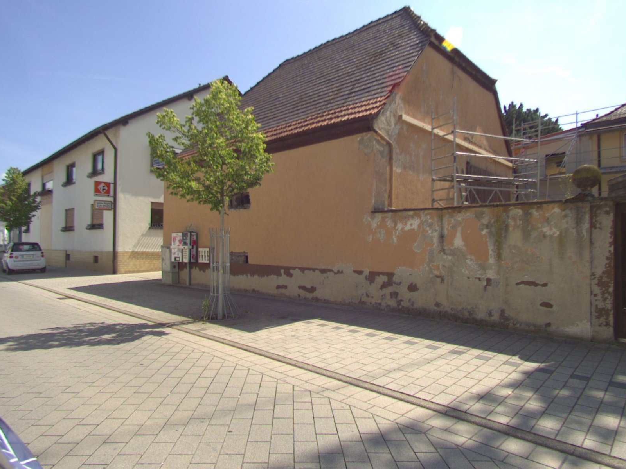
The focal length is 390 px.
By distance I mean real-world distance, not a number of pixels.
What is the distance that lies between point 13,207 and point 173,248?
13.4m

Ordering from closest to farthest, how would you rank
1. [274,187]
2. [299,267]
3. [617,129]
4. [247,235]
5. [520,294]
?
[520,294] → [299,267] → [274,187] → [247,235] → [617,129]

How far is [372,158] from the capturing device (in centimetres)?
869

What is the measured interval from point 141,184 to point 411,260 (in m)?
15.6

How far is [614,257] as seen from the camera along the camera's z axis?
19.1ft

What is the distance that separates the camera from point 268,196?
1101cm

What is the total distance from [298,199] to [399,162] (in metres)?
2.71

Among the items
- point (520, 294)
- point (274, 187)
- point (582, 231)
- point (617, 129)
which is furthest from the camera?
point (617, 129)

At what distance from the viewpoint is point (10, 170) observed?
21.4 meters

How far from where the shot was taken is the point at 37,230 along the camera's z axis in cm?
2872

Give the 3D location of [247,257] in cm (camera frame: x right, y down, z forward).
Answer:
(-194, 67, 1152)

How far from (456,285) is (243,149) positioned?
4.91 meters

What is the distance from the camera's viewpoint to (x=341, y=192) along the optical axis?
9217mm

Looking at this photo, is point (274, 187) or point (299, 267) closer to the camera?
point (299, 267)

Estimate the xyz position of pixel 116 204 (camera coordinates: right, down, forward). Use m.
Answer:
(-9.33, -1.36, 18.36)

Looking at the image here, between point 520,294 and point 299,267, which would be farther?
point 299,267

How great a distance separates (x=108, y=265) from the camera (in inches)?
743

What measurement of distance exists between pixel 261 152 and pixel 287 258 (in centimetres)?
342

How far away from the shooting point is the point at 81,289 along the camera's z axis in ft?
41.9

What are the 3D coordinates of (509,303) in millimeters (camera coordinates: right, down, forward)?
(3344, 1141, 6718)

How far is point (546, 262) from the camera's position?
6.35 metres

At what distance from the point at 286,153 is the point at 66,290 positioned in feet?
28.2

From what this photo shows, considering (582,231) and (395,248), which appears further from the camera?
(395,248)
